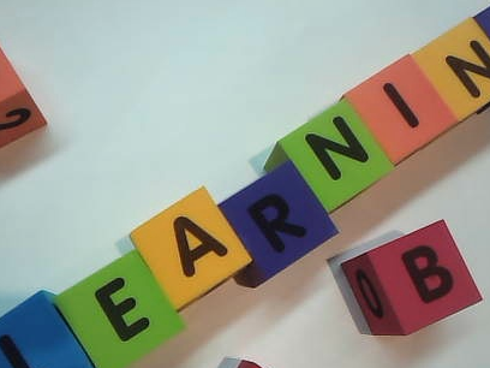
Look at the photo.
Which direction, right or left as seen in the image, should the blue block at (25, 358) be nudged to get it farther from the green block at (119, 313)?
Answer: Left
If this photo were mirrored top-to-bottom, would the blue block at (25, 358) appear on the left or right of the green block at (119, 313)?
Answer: Left
